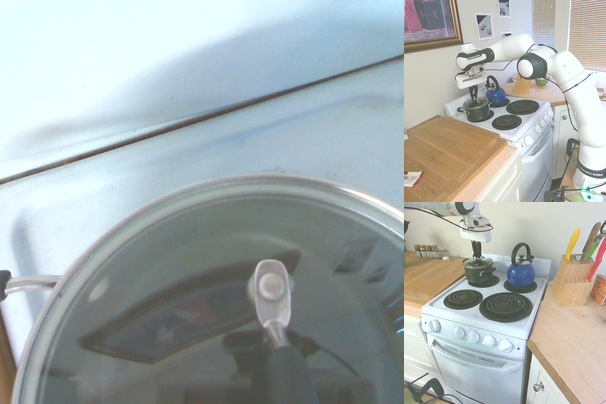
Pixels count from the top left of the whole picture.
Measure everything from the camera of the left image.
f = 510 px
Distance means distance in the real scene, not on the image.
The estimated distance from the spot at (165, 105) to the spot at (253, 20) is sixty-one millimetres.
The estimated distance from the spot at (249, 113) to the spot at (289, 88) is twenty-five millimetres.
The estimated distance from the spot at (213, 27) to the spot at (97, 216) is one hundred seventeen millimetres.
Looking through the camera, the spot at (165, 105) is about two hundred fifty-seven millimetres away.
The spot at (101, 83) has a depth from the camera of two hundred twenty-four millimetres.
The additional distance from the camera to the spot at (97, 216), beyond the spot at (253, 20), is fifty-two millimetres.
The spot at (289, 88) appears at a camera distance of two hundred eighty-four millimetres.
Checking the spot at (249, 113) against the spot at (213, 27), the farther from the camera turns out to be the spot at (249, 113).
